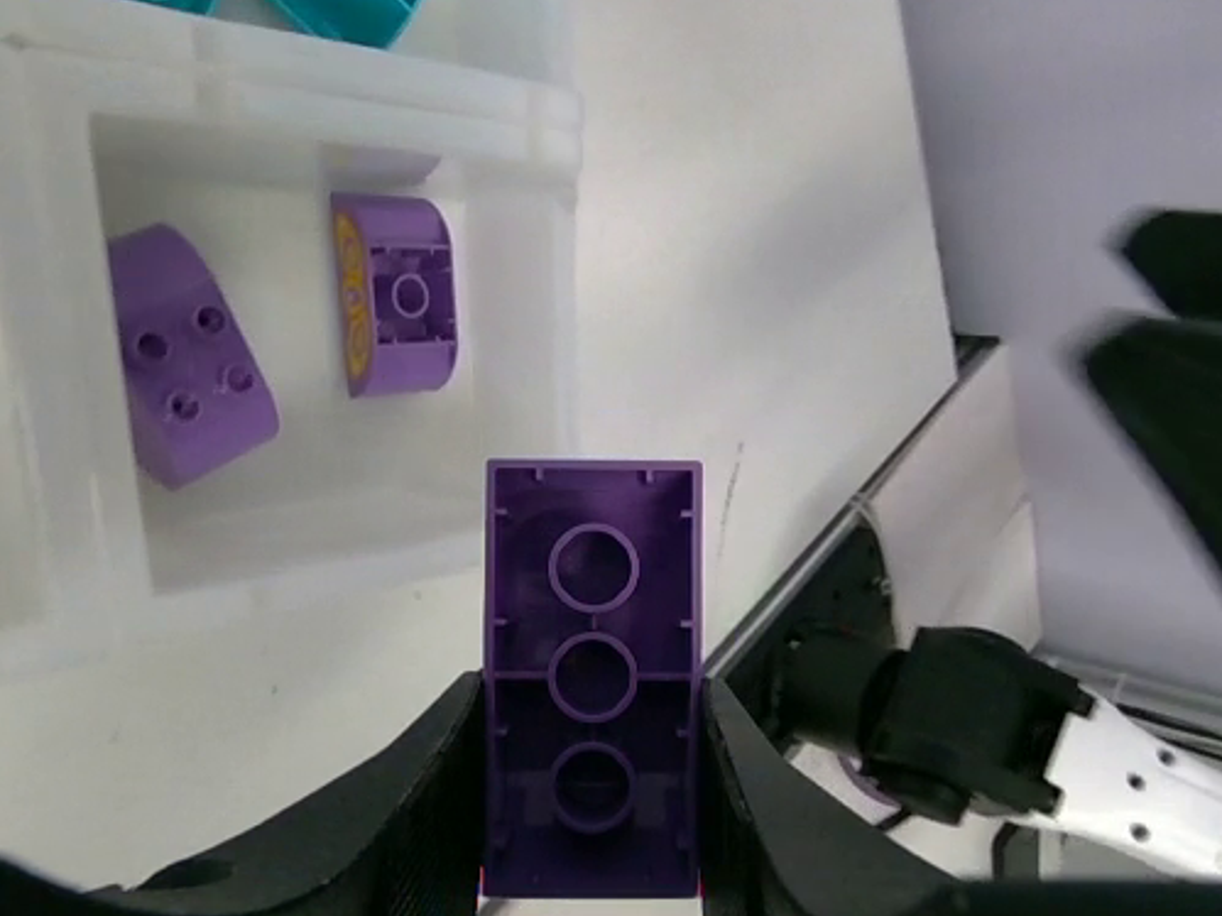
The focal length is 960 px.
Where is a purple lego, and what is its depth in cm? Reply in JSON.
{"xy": [596, 540], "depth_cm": 13.6}
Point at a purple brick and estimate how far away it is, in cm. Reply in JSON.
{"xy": [388, 238], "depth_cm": 29.7}
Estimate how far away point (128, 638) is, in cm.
20.8
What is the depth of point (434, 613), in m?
0.362
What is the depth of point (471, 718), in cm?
12.4
